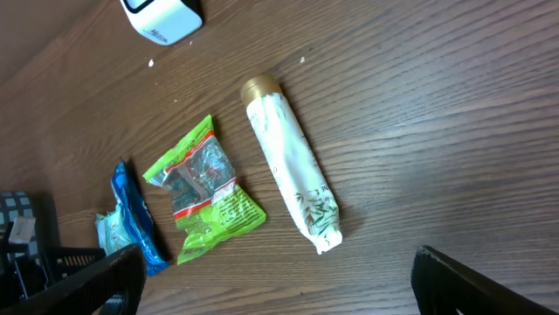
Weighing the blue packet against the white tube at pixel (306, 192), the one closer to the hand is the white tube.
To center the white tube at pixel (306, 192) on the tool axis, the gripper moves 1.2 inches right and 3.4 inches down.
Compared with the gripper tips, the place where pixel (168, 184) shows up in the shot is higher.
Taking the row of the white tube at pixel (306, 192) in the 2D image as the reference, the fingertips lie below it.
